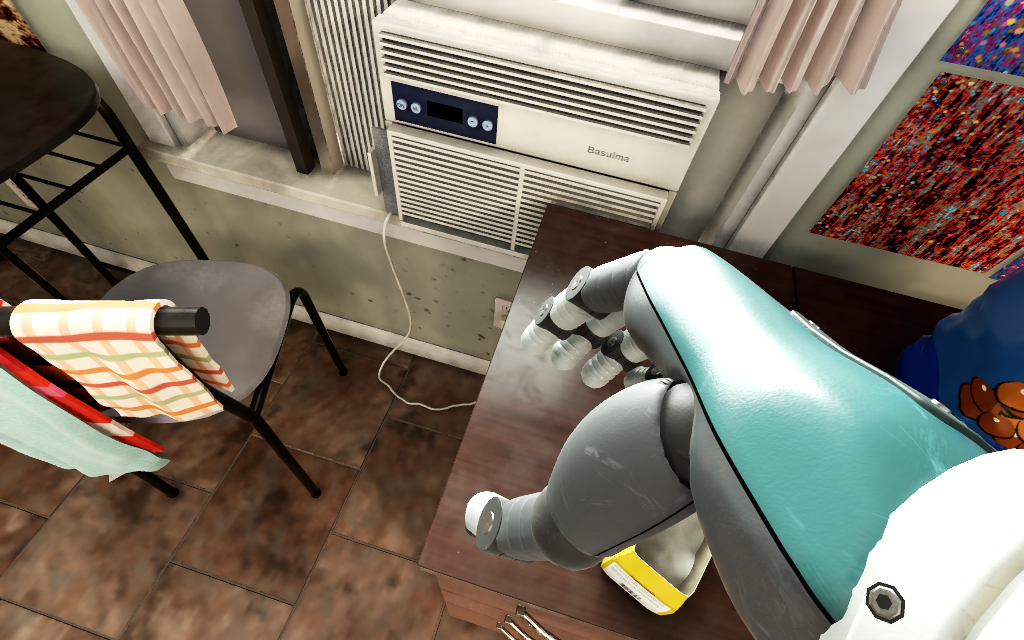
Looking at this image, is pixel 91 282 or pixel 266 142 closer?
pixel 266 142

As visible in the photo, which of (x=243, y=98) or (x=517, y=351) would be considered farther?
(x=243, y=98)

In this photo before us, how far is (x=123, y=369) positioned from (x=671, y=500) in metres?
0.642

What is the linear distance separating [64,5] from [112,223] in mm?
681

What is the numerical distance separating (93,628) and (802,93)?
1573 millimetres

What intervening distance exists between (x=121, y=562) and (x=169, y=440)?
0.910ft

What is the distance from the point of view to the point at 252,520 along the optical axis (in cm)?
109.3

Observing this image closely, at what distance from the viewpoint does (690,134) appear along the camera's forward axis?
62.4 centimetres

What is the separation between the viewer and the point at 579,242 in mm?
683

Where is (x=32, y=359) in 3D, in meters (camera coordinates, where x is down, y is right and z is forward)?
(0.048, -0.580, 0.564)

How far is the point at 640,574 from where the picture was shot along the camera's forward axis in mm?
380

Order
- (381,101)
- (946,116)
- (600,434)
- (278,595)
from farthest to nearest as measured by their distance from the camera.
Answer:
1. (278,595)
2. (381,101)
3. (946,116)
4. (600,434)

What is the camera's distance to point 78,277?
144.3 cm

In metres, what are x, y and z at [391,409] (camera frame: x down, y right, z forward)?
(0.246, -0.332, 1.283)

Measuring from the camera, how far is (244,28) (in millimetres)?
798

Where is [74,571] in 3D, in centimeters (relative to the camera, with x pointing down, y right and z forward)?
(54.3, -94.4, 100.6)

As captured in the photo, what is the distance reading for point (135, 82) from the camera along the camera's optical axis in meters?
0.757

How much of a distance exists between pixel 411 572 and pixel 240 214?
924 millimetres

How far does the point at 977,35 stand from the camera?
49.7cm

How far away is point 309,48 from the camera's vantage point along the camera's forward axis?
0.774 metres

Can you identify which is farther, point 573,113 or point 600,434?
point 573,113

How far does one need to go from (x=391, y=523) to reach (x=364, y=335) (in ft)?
1.760

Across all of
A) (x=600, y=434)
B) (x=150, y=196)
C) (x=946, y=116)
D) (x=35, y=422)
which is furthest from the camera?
(x=150, y=196)
